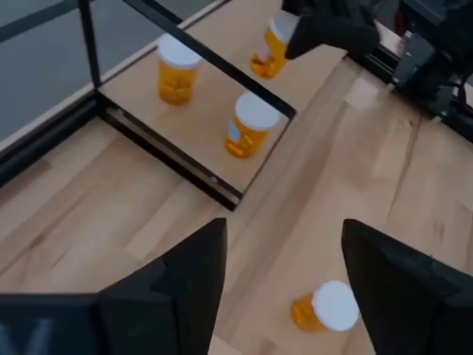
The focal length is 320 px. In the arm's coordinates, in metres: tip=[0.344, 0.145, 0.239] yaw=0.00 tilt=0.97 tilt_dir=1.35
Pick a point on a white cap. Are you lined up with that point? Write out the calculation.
White cap: pixel (334, 305)
Where the gripper would land if it went straight down: (195, 335)
Error right in the picture ≈ 0.118 m
Error up in the picture ≈ 0.022 m
Picture right, in the arm's axes = (cos(yaw), sin(yaw)) = (cos(0.00), sin(0.00)) = (1.000, 0.000)
Picture up, in the arm's axes = (-sin(yaw), cos(yaw)) = (0.000, 1.000)
Move = error right × picture right + error up × picture up = 0.118 × (1.000, 0.000) + 0.022 × (0.000, 1.000) = (0.118, 0.022) m
Goal = tip + move = (0.344, 0.145) + (0.118, 0.022) = (0.462, 0.167) m
Length of the move = √(0.118² + 0.022²) = 0.120 m
Lined up (within 0.02 m)? 0.120 ≥ 0.02, so no
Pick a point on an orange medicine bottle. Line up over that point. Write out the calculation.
Orange medicine bottle: pixel (269, 59)
Where the gripper would land if it went straight down: (195, 335)
Error right in the picture ≈ 0.036 m
Error up in the picture ≈ 0.270 m
Picture right, in the arm's axes = (cos(yaw), sin(yaw)) = (cos(0.00), sin(0.00)) = (1.000, 0.000)
Picture up, in the arm's axes = (-sin(yaw), cos(yaw)) = (0.000, 1.000)
Move = error right × picture right + error up × picture up = 0.036 × (1.000, 0.000) + 0.270 × (0.000, 1.000) = (0.036, 0.270) m
Goal = tip + move = (0.344, 0.145) + (0.036, 0.270) = (0.380, 0.415) m
Length of the move = √(0.036² + 0.270²) = 0.272 m
Already lined up (within 0.02 m)? 0.272 ≥ 0.02, so no
